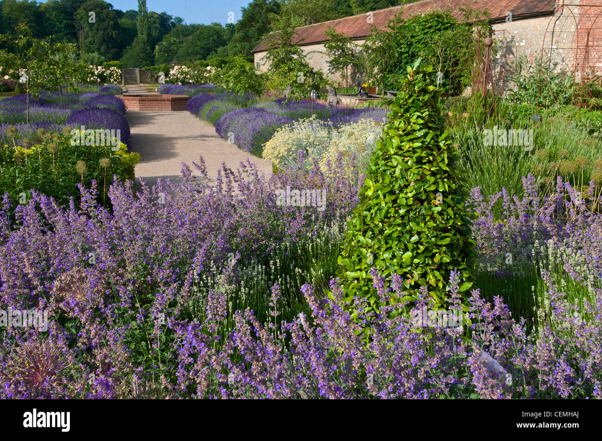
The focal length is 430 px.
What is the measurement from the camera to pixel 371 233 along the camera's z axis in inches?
101

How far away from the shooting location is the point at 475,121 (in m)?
6.46

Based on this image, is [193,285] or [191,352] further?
[193,285]

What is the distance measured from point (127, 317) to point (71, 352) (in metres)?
0.60

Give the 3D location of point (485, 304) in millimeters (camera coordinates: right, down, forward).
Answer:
(923, 421, 2166)

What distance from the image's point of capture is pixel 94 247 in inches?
138

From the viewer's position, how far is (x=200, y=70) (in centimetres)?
3072

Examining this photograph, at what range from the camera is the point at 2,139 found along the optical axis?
795 cm

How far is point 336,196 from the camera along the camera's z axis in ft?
15.0

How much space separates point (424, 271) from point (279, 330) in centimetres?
119

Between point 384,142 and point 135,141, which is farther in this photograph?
point 135,141

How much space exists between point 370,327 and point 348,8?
55464 millimetres

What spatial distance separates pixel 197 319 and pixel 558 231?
324cm

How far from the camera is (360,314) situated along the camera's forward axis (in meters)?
2.46

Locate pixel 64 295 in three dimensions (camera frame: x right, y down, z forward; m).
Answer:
(-1.57, 0.49, 2.87)

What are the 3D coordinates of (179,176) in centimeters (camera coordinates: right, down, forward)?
(-228, -82, 816)

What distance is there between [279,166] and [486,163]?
392 cm

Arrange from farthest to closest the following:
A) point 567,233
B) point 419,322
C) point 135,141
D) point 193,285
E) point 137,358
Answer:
point 135,141 → point 567,233 → point 193,285 → point 137,358 → point 419,322

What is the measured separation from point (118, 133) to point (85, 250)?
21.5 feet

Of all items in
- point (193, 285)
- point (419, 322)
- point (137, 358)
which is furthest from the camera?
point (193, 285)

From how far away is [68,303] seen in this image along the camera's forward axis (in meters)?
2.71

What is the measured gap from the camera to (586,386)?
1.97 metres

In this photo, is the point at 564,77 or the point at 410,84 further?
the point at 564,77
